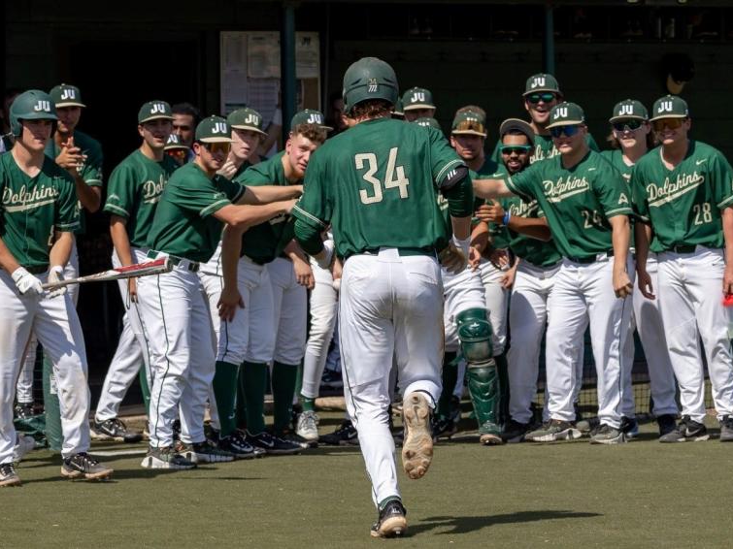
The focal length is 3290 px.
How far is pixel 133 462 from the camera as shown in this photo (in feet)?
61.6

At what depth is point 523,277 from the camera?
826 inches

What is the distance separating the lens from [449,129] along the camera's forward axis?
29.0 m

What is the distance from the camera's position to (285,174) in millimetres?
19741

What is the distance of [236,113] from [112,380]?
8.21 feet

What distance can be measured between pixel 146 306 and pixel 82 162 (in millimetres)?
1695

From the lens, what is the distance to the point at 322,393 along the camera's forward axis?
2571 cm

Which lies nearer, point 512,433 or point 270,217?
point 270,217

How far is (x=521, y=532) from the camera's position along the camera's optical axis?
13.4m

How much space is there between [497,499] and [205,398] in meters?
3.44

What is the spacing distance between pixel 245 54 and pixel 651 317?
747 centimetres

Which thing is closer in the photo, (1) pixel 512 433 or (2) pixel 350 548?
(2) pixel 350 548

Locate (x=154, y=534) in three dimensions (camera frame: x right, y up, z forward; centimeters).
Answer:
(-87, -107, 1350)

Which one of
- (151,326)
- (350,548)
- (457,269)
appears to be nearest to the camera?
(350,548)

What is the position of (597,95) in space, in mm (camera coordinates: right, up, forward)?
(2101, 1629, 29932)

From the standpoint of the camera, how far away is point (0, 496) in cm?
1596

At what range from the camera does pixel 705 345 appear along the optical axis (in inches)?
803

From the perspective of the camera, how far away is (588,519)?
1396cm

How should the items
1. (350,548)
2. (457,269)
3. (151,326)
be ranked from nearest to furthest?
(350,548)
(457,269)
(151,326)

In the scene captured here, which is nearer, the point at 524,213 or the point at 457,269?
the point at 457,269

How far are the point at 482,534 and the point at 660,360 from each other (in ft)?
25.4

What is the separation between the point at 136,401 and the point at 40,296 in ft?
27.3

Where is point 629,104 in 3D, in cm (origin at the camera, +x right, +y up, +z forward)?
(166, 108, 2081)
